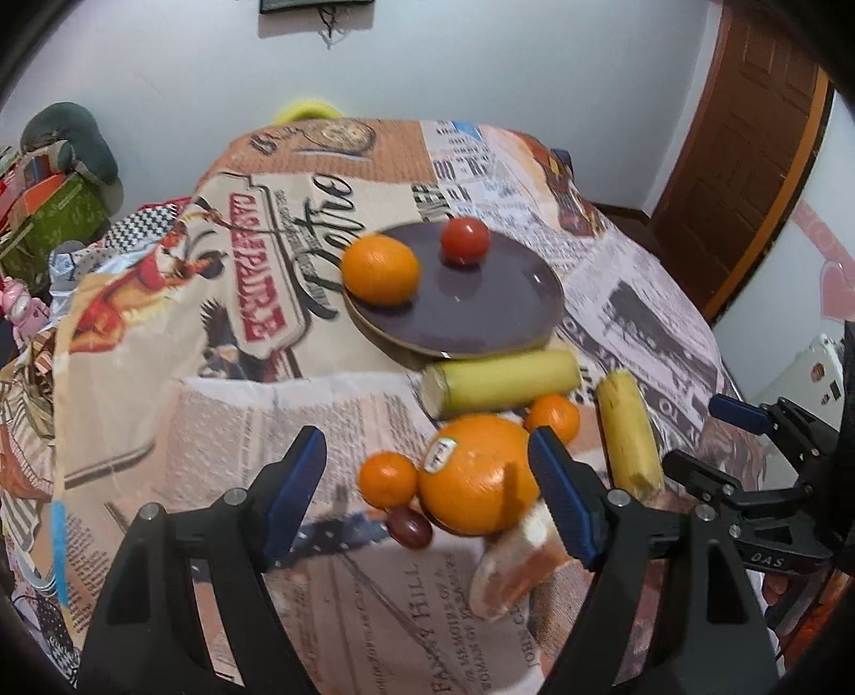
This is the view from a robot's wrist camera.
What is the true 3D distance from the orange at (476, 481) to the red tomato at (464, 240)? -> Approx. 0.214 m.
I'm wondering whether the red tomato is less wide than 0.09 m. (Y/N) -> Y.
From the camera, how far is the dark purple plate? -> Approx. 0.279 m.
I'm trying to figure out if the orange at (476, 481) or the red tomato is closer to the camera. Which? -> The orange.
